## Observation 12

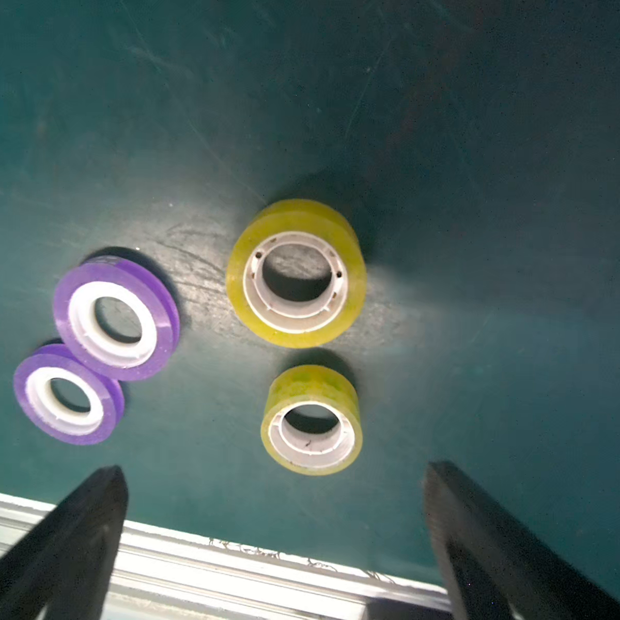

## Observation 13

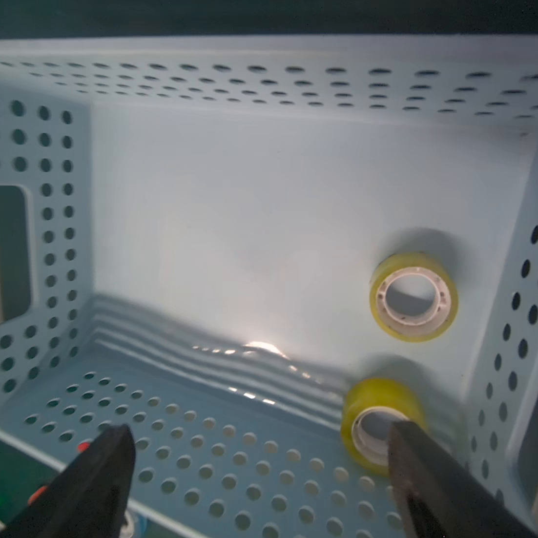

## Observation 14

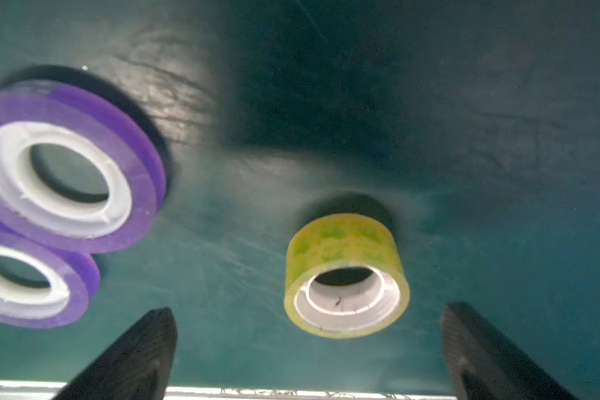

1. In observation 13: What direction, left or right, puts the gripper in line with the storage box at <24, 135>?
left
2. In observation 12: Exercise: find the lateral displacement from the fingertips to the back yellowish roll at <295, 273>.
right: 1.0 cm
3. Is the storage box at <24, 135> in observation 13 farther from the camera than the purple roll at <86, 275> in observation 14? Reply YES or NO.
YES
